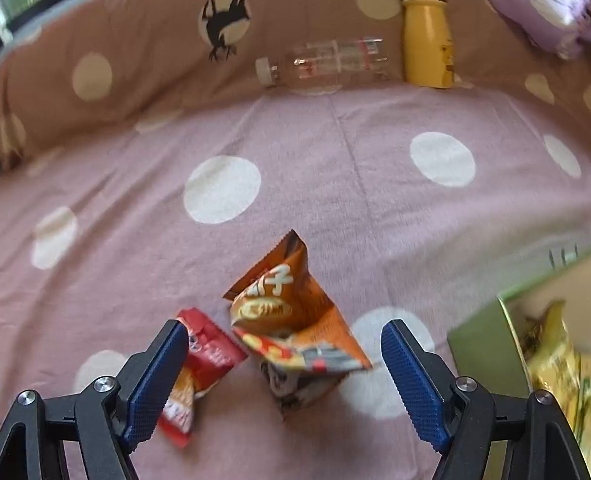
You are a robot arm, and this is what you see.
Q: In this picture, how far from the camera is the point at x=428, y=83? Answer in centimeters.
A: about 31.7 centimeters
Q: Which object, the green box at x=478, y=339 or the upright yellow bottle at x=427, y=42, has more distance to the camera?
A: the upright yellow bottle
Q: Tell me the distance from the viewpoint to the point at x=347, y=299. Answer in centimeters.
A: about 19.6 centimeters
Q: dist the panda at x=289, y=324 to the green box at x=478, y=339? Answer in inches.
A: about 4.2 inches
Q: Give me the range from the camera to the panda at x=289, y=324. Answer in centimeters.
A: about 14.5 centimeters
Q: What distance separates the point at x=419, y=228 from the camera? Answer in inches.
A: about 8.6 inches
